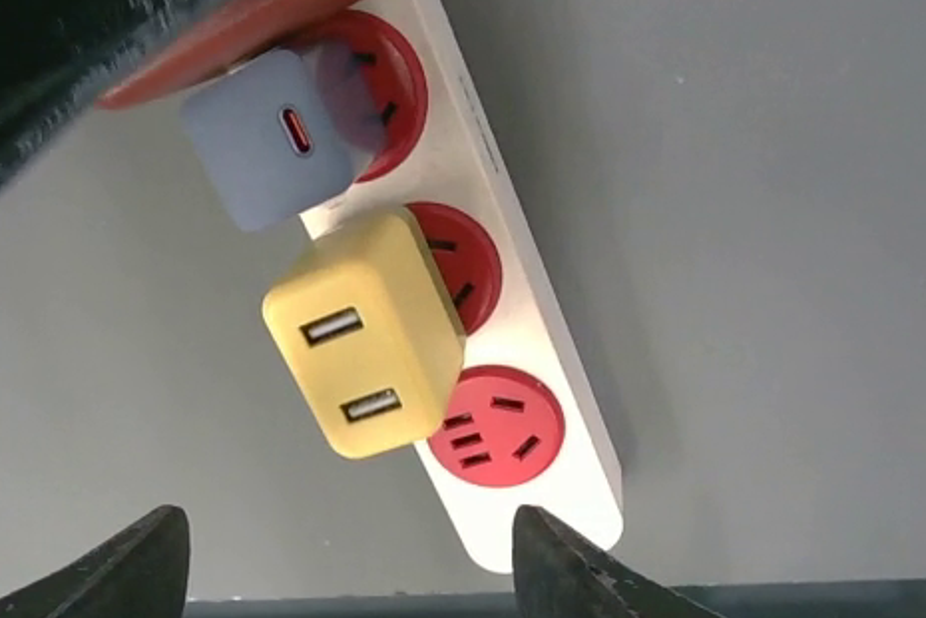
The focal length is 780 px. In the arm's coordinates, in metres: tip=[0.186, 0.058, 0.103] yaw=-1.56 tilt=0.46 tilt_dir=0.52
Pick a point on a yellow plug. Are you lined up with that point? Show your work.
Yellow plug: pixel (361, 315)
Going straight down, the gripper lands at: (368, 472)
Offset right in the image ≈ -0.002 m
Offset up in the image ≈ 0.035 m
Image right, in the arm's axes = (cos(yaw), sin(yaw)) = (cos(-1.56), sin(-1.56)) = (0.011, -1.000)
Image up, in the arm's axes = (-sin(yaw), cos(yaw)) = (1.000, 0.011)
Move = offset right * image right + offset up * image up = -0.002 * (0.011, -1.000) + 0.035 * (1.000, 0.011) = (0.035, 0.002) m
Target = tip + move = (0.186, 0.058) + (0.035, 0.002) = (0.221, 0.060) m
Length of the move = sqrt(0.035^2 + 0.002^2) = 0.035 m
Lined up (within 0.02 m)? 0.035 >= 0.02, so no
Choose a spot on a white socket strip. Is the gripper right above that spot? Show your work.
White socket strip: pixel (455, 166)
Going straight down, the gripper lands at: (368, 472)
Offset right in the image ≈ 0.009 m
Offset up in the image ≈ 0.055 m
Image right, in the arm's axes = (cos(yaw), sin(yaw)) = (cos(-1.56), sin(-1.56)) = (0.011, -1.000)
Image up, in the arm's axes = (-sin(yaw), cos(yaw)) = (1.000, 0.011)
Move = offset right * image right + offset up * image up = 0.009 * (0.011, -1.000) + 0.055 * (1.000, 0.011) = (0.055, -0.008) m
Target = tip + move = (0.186, 0.058) + (0.055, -0.008) = (0.241, 0.050) m
Length of the move = sqrt(0.055^2 + (-0.008)^2) = 0.056 m
Lined up (within 0.02 m)? 0.056 >= 0.02, so no
